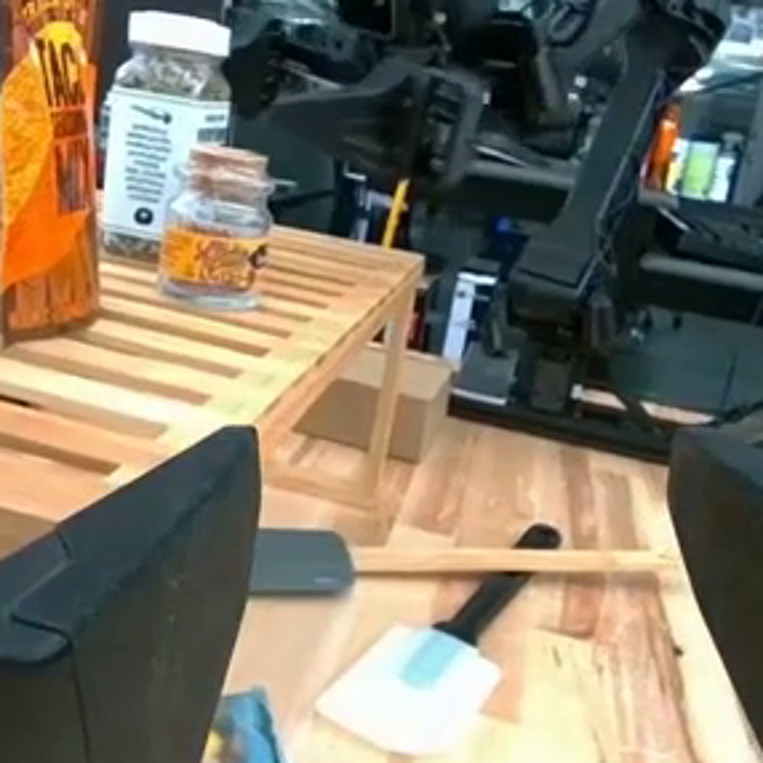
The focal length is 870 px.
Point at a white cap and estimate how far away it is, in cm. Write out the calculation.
Pixel: (174, 30)
Opposite edges: (128, 25), (228, 40)
Span in the image = sqrt((228 - 128)**2 + (40 - 25)**2) = 101 px
True span ~ 4.3 cm
Distance from the camera = focal length * true span / span in the image = 870 * 4.3 / 101 = 37.0 cm
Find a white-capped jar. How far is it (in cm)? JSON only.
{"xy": [166, 102], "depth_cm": 36.9}
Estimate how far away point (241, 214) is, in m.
0.32
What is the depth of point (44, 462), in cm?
19.0
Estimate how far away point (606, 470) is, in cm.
68.7
